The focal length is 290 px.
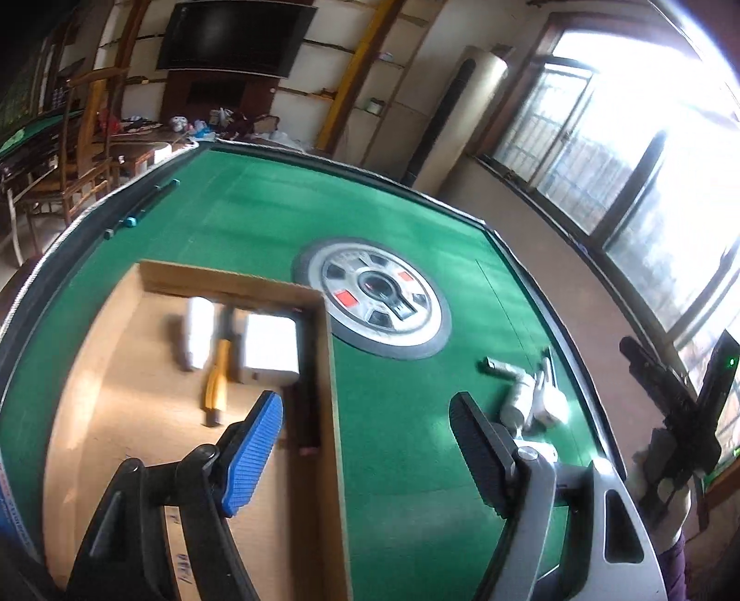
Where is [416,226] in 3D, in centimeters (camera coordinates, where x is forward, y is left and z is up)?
(58.8, -11.2, 20.2)

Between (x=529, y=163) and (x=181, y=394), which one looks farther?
(x=529, y=163)

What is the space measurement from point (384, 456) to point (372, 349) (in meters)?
0.12

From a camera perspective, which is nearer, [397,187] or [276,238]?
[276,238]

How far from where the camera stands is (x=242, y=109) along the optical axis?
171.8 centimetres

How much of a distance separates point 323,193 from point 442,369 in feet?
1.37

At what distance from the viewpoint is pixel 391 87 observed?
1665 mm

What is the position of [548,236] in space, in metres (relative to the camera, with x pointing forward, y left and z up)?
(1.239, -0.972, 0.438)

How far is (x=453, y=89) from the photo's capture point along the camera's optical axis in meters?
1.49

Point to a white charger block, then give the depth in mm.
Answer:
(270, 347), 222 mm

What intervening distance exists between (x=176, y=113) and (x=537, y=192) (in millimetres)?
2907

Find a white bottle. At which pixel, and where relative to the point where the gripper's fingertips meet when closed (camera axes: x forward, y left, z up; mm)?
[198,333], offset (86, 144, 23)

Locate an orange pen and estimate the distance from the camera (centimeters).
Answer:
[217,379], 20.2 centimeters

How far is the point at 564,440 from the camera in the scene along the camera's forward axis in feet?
1.04

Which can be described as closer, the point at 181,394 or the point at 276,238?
the point at 181,394

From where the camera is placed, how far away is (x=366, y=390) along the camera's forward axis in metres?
0.27

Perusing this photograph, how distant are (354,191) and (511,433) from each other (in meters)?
0.56

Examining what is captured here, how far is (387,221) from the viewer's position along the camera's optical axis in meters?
0.55

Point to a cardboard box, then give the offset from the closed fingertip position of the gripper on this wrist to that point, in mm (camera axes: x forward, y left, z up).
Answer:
[240, 281], offset (120, 118, 70)

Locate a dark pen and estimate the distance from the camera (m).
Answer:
(302, 416), 0.213 m

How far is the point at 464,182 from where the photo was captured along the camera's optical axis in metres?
1.95

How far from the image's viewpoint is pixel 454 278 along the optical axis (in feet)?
1.62
